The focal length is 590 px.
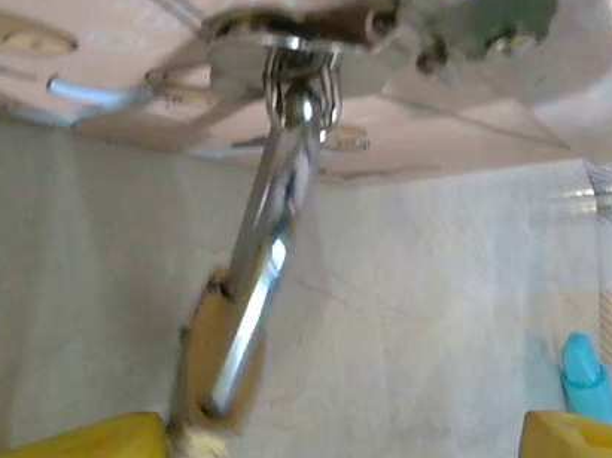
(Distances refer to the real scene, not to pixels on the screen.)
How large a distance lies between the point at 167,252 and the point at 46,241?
0.03 m

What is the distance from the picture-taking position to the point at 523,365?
0.34 meters

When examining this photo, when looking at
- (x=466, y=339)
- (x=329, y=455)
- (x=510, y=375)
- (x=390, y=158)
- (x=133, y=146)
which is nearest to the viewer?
(x=133, y=146)

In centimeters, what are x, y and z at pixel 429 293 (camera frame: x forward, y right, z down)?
(22.9, 4.9, 2.6)

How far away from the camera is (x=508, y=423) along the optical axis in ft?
1.00

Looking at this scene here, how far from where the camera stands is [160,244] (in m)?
0.12

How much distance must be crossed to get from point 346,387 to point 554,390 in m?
0.29

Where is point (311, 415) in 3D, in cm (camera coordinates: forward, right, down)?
(15.6, 0.2, 5.0)

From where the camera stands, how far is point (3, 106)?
87 millimetres

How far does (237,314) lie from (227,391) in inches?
0.46

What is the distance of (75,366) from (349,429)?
9.4cm

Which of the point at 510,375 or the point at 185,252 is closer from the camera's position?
the point at 185,252

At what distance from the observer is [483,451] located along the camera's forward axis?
26.6 cm

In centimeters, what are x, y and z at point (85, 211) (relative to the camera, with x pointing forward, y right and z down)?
(10.5, -3.9, -0.3)

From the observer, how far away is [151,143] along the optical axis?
0.373 feet

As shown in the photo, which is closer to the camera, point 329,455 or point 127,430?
point 127,430

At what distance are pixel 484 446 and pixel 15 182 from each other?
0.24m

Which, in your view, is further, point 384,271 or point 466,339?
point 466,339

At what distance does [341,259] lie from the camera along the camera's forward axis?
176 millimetres

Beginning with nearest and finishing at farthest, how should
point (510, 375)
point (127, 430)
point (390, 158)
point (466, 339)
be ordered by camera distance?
1. point (127, 430)
2. point (390, 158)
3. point (466, 339)
4. point (510, 375)

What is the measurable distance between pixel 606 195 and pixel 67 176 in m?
0.72

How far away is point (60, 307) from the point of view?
9.9 cm

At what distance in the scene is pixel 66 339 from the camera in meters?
0.10
